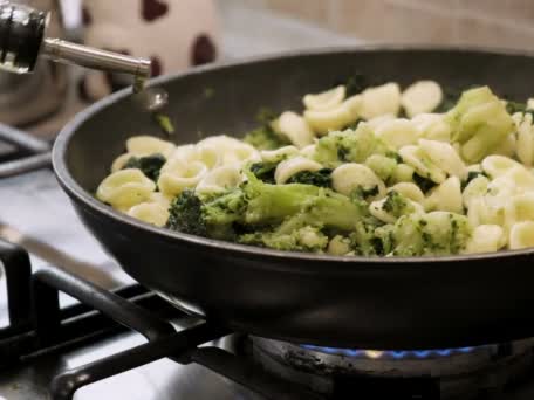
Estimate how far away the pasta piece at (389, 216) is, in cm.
88.1
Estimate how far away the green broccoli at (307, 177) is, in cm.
90.7
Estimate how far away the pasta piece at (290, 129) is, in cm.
103.8
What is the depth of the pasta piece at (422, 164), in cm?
92.4
